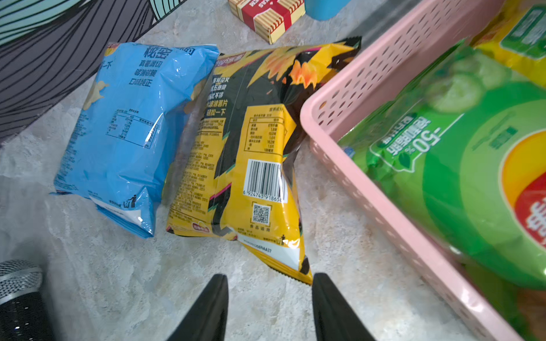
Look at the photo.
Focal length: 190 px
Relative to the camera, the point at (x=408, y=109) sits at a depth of 16.5 centimetres.
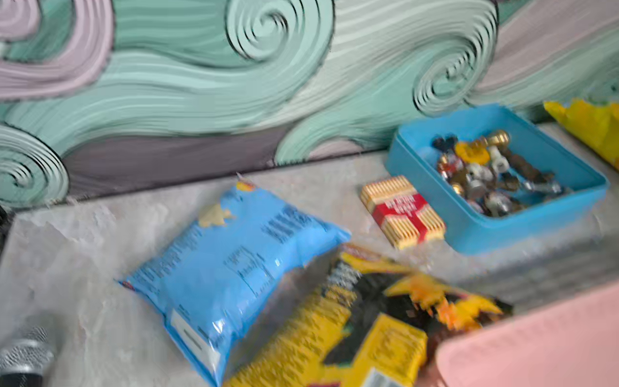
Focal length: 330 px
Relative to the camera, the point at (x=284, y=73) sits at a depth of 48.4 centimetres.
